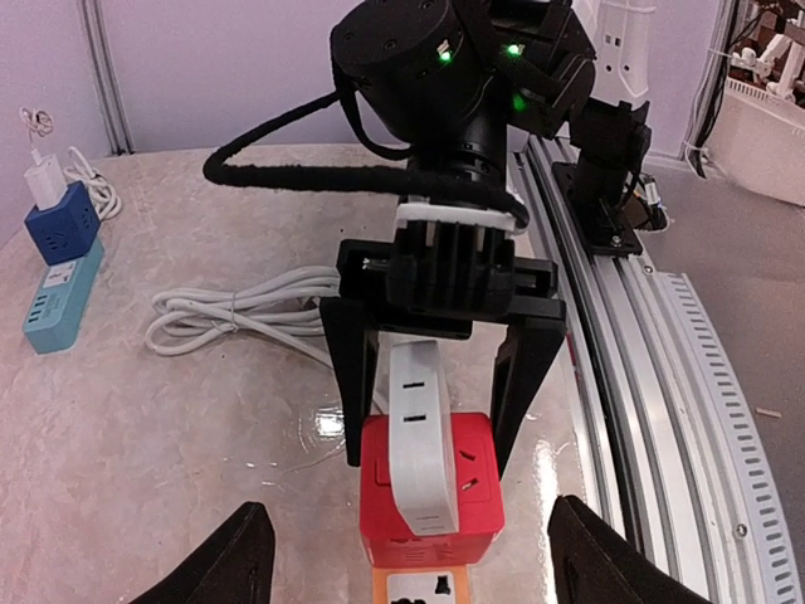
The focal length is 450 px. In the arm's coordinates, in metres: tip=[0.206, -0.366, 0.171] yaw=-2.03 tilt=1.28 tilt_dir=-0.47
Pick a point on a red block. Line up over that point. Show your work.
Red block: pixel (476, 503)
Going straight down, the gripper lands: below the picture
Gap right in the picture ≈ 0.028 m
Gap up in the picture ≈ 0.032 m
Picture right, in the arm's axes = (cos(yaw), sin(yaw)) = (cos(-2.03), sin(-2.03)) = (-0.443, -0.896)
Picture up, in the arm's axes = (-sin(yaw), cos(yaw)) = (0.896, -0.443)
Move = gap right * picture right + gap up * picture up = 0.028 * (-0.443, -0.896) + 0.032 * (0.896, -0.443) = (0.016, -0.039) m
Goal = tip + move = (0.206, -0.366) + (0.016, -0.039) = (0.222, -0.405) m
Distance to move = sqrt(0.016^2 + (-0.039)^2) = 0.042 m
Lined up already (within 0.02 m)? 0.042 >= 0.02, so no
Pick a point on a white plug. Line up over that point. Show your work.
White plug: pixel (414, 428)
Going straight down, the gripper lands: below the picture
Gap right in the picture ≈ 0.002 m
Gap up in the picture ≈ 0.036 m
Picture right, in the arm's axes = (cos(yaw), sin(yaw)) = (cos(-2.03), sin(-2.03)) = (-0.443, -0.896)
Picture up, in the arm's axes = (-sin(yaw), cos(yaw)) = (0.896, -0.443)
Move = gap right * picture right + gap up * picture up = 0.002 * (-0.443, -0.896) + 0.036 * (0.896, -0.443) = (0.031, -0.018) m
Goal = tip + move = (0.206, -0.366) + (0.031, -0.018) = (0.237, -0.384) m
Distance to move = sqrt(0.031^2 + (-0.018)^2) = 0.036 m
Lined up already (within 0.02 m)? 0.036 >= 0.02, so no
